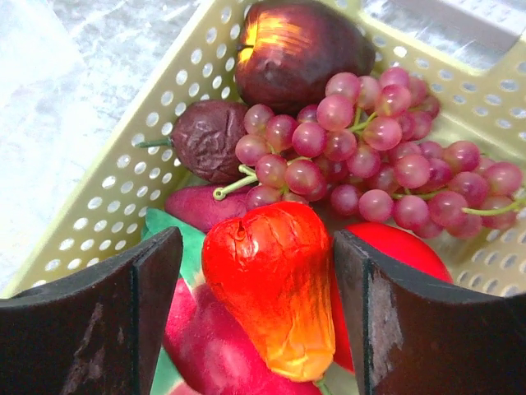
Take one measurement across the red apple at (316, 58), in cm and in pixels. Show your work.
True span ~ 8.0 cm
Opposite edges: (239, 50), (372, 65)
Span in the image = sqrt((372 - 239)**2 + (65 - 50)**2) = 134 px
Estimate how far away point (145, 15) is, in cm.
28.1
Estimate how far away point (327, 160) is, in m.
0.178
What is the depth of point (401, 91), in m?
0.168
